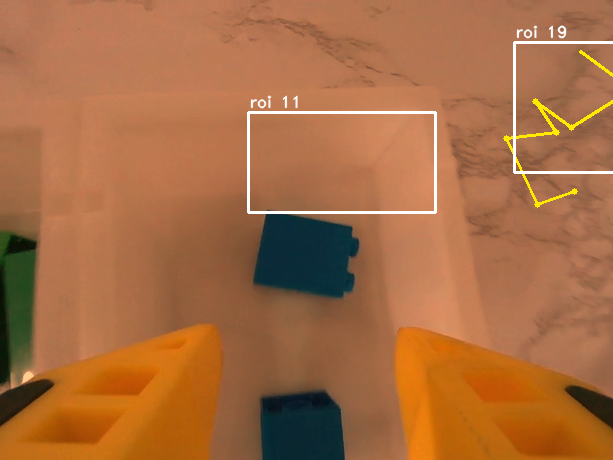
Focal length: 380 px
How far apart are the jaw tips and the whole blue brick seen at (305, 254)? Around 6.6 cm, I'd say.
